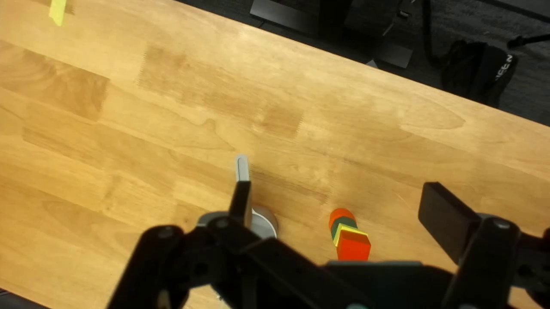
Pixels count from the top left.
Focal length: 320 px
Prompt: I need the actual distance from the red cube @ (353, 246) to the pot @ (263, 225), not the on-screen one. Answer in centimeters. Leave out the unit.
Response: 16.6

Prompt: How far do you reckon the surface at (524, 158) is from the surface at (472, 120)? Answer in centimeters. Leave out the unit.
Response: 9.4

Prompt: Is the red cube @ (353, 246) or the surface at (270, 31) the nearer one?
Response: red cube @ (353, 246)

